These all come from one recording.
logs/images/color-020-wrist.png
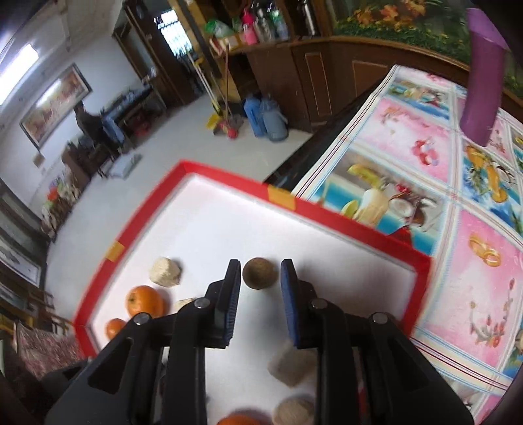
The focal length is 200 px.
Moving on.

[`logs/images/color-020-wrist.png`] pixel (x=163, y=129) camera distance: 2736 mm
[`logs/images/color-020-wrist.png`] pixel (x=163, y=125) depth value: 2821 mm
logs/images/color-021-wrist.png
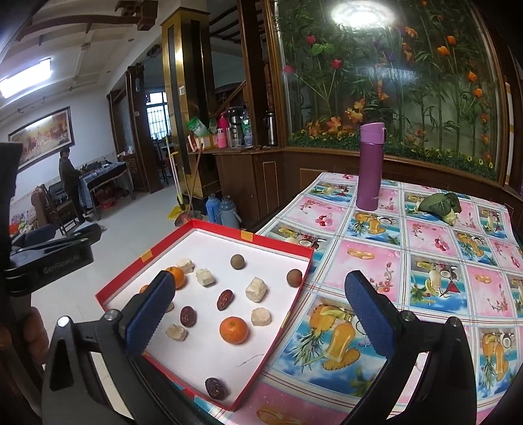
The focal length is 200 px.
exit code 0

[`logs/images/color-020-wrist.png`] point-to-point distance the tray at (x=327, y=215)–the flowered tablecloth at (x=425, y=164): 156 mm
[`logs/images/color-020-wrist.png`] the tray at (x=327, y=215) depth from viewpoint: 140 mm
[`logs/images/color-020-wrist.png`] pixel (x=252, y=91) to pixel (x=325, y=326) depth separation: 1669 mm
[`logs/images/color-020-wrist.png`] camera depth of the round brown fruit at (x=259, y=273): 135 mm
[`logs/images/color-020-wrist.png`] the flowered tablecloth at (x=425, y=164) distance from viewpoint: 166 mm
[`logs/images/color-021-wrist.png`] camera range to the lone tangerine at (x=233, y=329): 195 mm
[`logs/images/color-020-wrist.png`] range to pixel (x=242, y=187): 185 mm
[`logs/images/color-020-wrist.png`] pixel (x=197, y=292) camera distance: 156 mm
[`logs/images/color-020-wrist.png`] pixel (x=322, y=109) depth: 1250 mm
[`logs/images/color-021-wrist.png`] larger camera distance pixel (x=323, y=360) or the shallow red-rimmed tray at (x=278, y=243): the shallow red-rimmed tray at (x=278, y=243)
